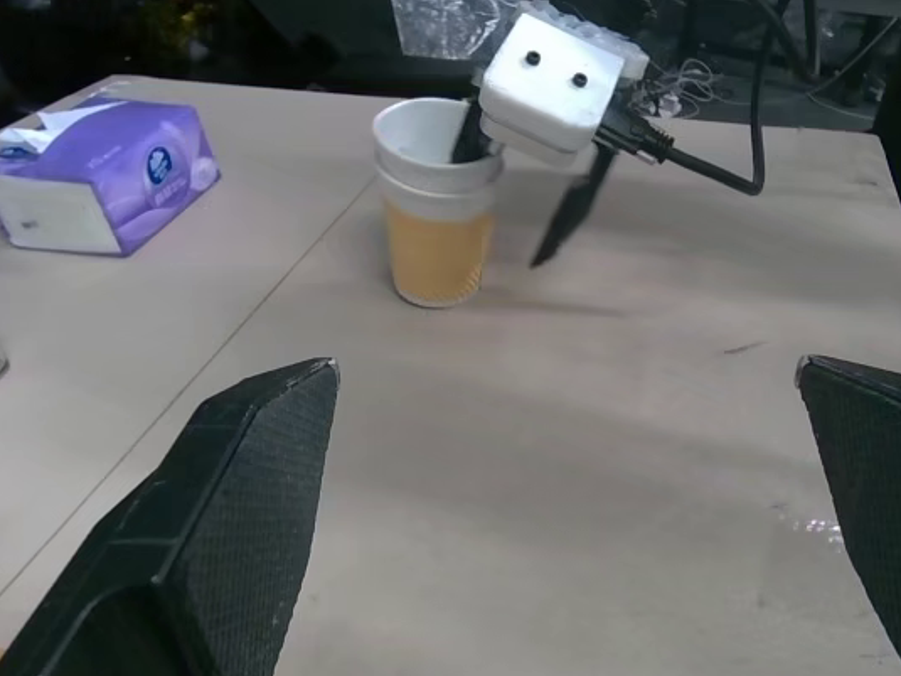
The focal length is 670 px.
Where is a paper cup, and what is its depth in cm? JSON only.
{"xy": [437, 201], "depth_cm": 32.8}
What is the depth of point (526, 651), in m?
0.23
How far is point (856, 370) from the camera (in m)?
0.09
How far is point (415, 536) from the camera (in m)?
0.27
